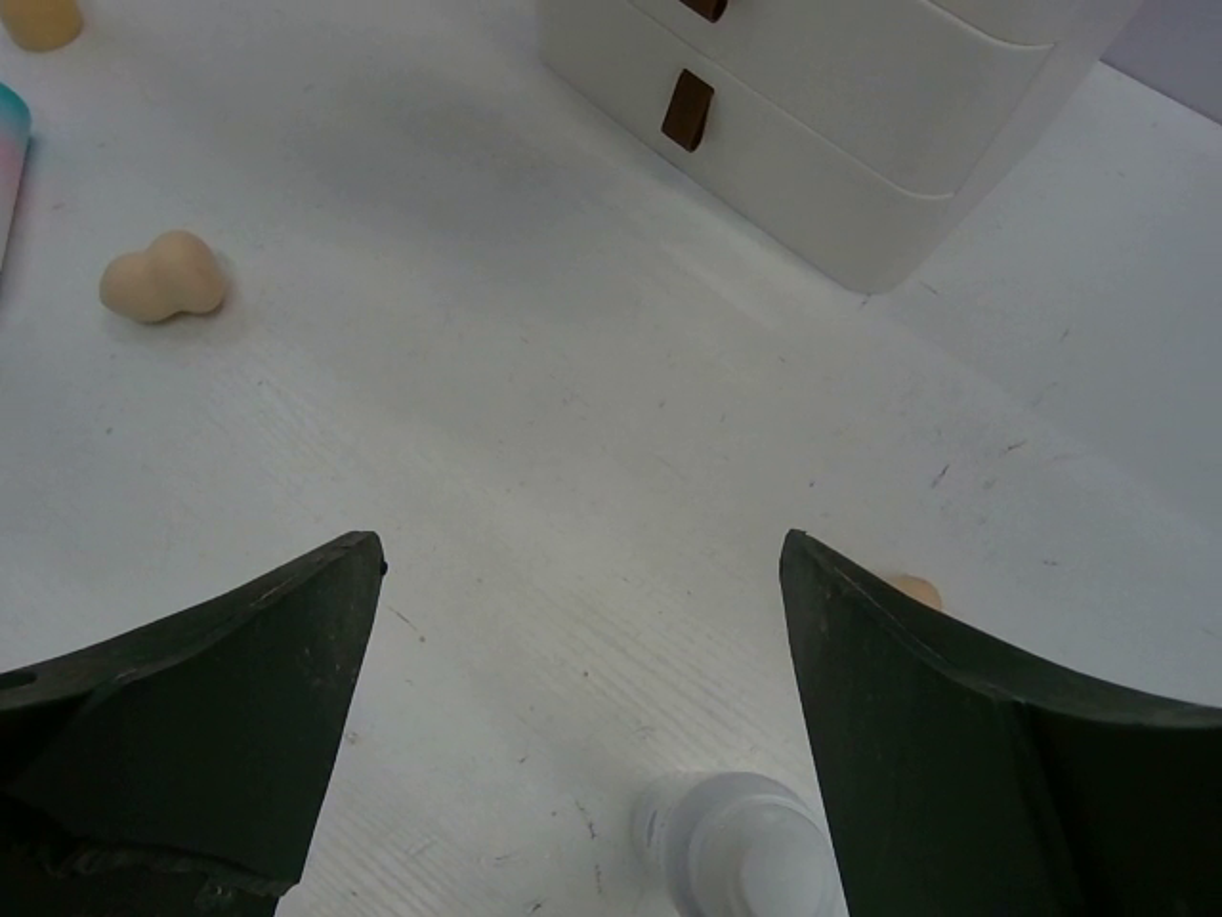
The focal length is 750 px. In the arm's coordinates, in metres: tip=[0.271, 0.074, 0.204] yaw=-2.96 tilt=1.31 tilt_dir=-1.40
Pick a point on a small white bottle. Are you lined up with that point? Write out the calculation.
Small white bottle: pixel (736, 849)
Where the gripper would land if lowered straight down: (569, 689)
Error right in the image ≈ 0.037 m
Error up in the image ≈ -0.055 m
Image right, in the arm's axes = (cos(yaw), sin(yaw)) = (cos(-2.96), sin(-2.96)) = (-0.984, -0.181)
Image up, in the arm's axes = (-sin(yaw), cos(yaw)) = (0.181, -0.984)
Move = error right × image right + error up × image up = 0.037 × (-0.984, -0.181) + (-0.055) × (0.181, -0.984) = (-0.046, 0.047) m
New position = tip + move = (0.271, 0.074) + (-0.046, 0.047) = (0.225, 0.121) m
Length of the move = √((-0.046)² + 0.047²) = 0.066 m
Lined up (within 0.02 m)? 0.066 ≥ 0.02, so no
